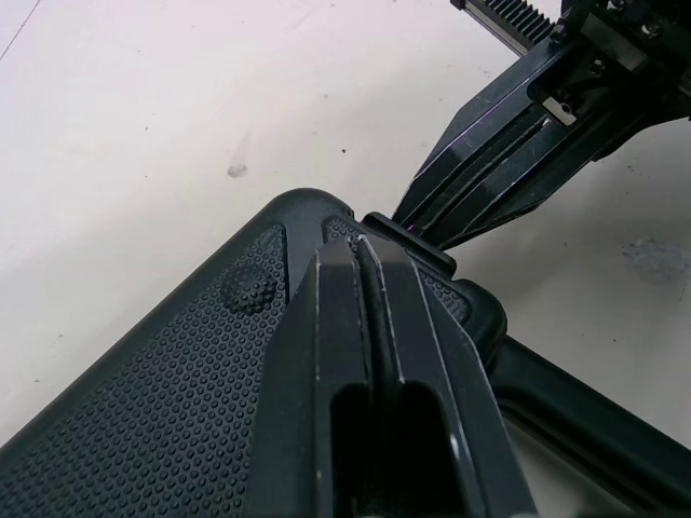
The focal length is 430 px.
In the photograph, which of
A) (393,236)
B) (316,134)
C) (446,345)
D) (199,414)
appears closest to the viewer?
(446,345)

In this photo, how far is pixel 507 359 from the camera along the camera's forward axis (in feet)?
0.34

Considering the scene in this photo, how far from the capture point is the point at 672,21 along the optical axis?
10.4cm

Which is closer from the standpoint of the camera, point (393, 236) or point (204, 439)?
point (204, 439)

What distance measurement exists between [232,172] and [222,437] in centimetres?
13.9

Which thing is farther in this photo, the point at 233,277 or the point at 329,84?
the point at 329,84

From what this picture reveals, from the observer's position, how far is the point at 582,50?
0.12 metres

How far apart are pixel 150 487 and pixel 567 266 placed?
0.485 feet

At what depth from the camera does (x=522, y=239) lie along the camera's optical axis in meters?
0.16

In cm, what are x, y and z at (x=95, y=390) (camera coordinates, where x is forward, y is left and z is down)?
(8.9, 5.2, 2.8)

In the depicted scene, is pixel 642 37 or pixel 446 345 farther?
pixel 642 37

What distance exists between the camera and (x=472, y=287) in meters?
0.10

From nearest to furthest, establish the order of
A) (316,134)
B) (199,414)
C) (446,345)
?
(446,345) → (199,414) → (316,134)

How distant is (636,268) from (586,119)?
0.07m

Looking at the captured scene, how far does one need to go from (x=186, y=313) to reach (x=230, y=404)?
22 mm

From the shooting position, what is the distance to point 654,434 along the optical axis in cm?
9.6

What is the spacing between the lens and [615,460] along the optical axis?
0.09 meters

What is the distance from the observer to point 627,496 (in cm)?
9.4

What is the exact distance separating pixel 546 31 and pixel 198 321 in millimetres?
138

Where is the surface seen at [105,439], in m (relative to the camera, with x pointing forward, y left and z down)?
(0.083, 0.046, 0.036)

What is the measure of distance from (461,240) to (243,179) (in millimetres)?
111

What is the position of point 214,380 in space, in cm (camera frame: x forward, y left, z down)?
(8.8, 2.6, 2.5)

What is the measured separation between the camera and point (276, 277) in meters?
0.10
